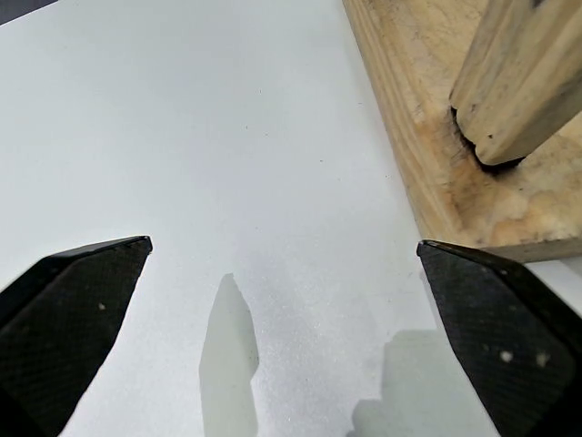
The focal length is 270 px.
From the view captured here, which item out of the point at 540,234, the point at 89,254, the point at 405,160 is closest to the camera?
the point at 89,254

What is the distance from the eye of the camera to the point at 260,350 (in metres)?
0.117

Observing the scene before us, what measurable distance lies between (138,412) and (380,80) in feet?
0.682

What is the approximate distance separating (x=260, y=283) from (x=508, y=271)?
0.094 meters

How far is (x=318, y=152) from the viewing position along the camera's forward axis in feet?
0.524

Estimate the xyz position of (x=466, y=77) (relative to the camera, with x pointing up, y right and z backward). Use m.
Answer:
(0.062, 0.071, -0.110)

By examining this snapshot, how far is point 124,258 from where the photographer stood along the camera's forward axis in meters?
0.085

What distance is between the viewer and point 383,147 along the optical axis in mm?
156

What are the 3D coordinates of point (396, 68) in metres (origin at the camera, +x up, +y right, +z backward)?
(0.091, 0.059, -0.153)

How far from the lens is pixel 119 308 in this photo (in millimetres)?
82

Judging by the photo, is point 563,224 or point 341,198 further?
point 341,198

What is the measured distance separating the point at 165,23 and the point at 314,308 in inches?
10.79

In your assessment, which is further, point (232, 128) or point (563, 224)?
point (232, 128)

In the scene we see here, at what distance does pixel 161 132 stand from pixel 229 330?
136mm

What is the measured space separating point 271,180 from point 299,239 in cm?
4.0

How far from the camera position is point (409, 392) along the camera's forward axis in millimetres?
106

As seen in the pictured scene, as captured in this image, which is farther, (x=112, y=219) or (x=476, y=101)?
(x=112, y=219)

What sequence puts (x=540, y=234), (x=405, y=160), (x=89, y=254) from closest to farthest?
(x=89, y=254) < (x=540, y=234) < (x=405, y=160)

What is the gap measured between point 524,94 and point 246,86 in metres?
0.160

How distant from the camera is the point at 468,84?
0.359 ft

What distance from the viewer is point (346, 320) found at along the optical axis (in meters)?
0.119

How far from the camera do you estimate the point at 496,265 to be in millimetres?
66

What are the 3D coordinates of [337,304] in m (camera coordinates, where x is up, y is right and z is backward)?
(-0.032, 0.021, -0.122)
